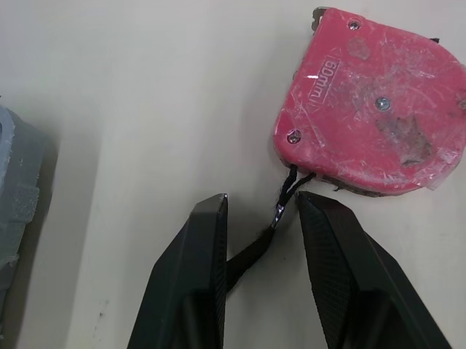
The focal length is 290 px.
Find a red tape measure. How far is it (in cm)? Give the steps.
Location: (370, 123)
Opposite edges: (351, 188), (406, 31)
Apparent span = sqrt((406 - 351)^2 + (188 - 31)^2) = 166 px
Actual span ≈ 5.9 cm
Depth = focal length * actual span / apparent span = 290 * 5.9 / 166 = 10.3 cm
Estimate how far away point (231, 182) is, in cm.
11.1
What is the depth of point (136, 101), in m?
0.122
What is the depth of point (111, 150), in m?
0.116
